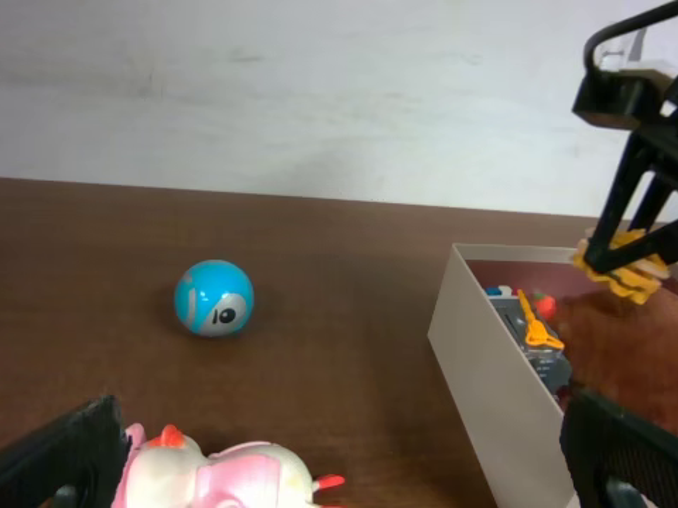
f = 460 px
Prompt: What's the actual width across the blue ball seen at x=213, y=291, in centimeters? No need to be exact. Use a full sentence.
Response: The blue ball seen at x=213, y=291 is roughly 6 cm across.

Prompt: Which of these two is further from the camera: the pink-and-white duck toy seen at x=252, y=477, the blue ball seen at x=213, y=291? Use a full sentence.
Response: Of the pink-and-white duck toy seen at x=252, y=477 and the blue ball seen at x=213, y=291, the more distant from the viewpoint is the blue ball.

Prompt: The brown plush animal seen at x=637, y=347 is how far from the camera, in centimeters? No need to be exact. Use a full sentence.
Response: The brown plush animal seen at x=637, y=347 is at a depth of 31 cm.

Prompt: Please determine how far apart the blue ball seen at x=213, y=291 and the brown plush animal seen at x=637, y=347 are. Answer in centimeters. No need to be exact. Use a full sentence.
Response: The distance separating the blue ball seen at x=213, y=291 and the brown plush animal seen at x=637, y=347 is roughly 30 cm.

